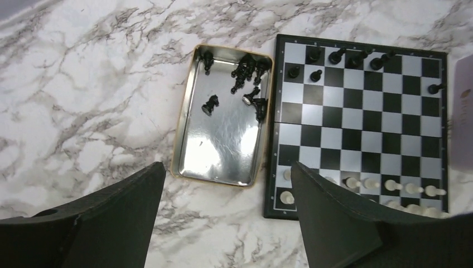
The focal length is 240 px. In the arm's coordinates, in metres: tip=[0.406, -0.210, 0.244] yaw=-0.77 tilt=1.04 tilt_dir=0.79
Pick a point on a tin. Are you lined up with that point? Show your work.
Tin: pixel (223, 146)
Going straight down, the gripper lands at: (228, 173)
Gap right in the picture ≈ -0.008 m
Gap up in the picture ≈ 0.041 m
Picture right, in the arm's axes = (cos(yaw), sin(yaw)) = (cos(-0.77), sin(-0.77)) = (0.718, -0.696)
Picture up, in the arm's axes = (-sin(yaw), cos(yaw)) = (0.696, 0.718)
Move = gap right × picture right + gap up × picture up = -0.008 × (0.718, -0.696) + 0.041 × (0.696, 0.718) = (0.023, 0.035) m
Goal = tip + move = (0.406, -0.210) + (0.023, 0.035) = (0.429, -0.175) m
Distance to move = √(0.023² + 0.035²) = 0.042 m
Lined up (within 0.02 m)? 0.042 ≥ 0.02, so no
